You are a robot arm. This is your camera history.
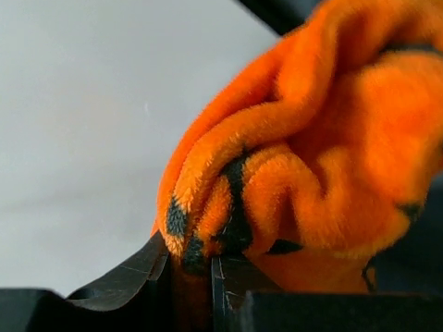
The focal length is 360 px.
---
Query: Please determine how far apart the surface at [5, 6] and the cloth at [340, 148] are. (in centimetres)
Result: around 47.5 centimetres
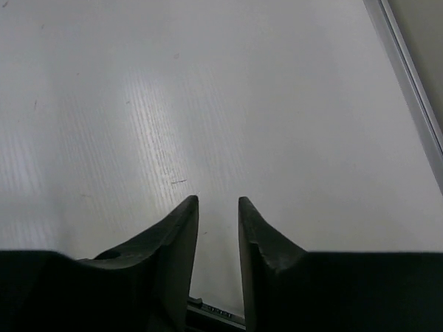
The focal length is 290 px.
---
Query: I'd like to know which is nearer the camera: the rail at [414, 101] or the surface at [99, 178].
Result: the surface at [99, 178]
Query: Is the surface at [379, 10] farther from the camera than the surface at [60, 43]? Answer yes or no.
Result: yes
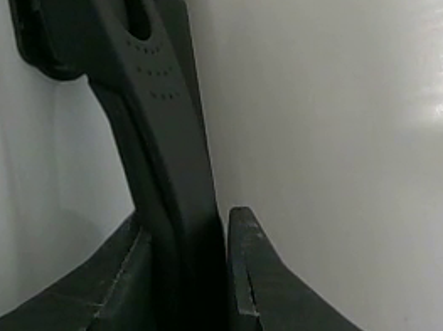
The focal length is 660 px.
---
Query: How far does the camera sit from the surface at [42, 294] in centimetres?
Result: around 9.1 centimetres
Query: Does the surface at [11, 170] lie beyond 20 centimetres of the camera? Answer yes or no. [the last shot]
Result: no
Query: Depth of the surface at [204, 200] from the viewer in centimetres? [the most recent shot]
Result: around 12.8 centimetres
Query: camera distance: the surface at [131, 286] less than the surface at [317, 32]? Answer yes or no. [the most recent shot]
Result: yes
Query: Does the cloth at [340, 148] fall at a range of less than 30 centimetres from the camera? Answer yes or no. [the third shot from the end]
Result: yes
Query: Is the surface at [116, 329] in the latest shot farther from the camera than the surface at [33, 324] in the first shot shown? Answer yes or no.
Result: yes
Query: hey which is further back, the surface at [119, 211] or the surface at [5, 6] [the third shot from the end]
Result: the surface at [119, 211]
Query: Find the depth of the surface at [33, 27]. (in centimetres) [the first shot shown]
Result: around 45.4 centimetres
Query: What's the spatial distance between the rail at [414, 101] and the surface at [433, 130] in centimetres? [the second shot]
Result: around 4.6 centimetres
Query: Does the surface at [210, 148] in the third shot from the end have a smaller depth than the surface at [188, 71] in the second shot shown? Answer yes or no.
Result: yes
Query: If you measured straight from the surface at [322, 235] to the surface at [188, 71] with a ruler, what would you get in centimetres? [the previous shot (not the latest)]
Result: around 24.4 centimetres
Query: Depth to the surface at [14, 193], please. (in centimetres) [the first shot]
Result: around 48.6 centimetres
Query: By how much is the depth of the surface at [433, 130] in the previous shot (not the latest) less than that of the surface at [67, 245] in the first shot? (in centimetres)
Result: 15.9 centimetres
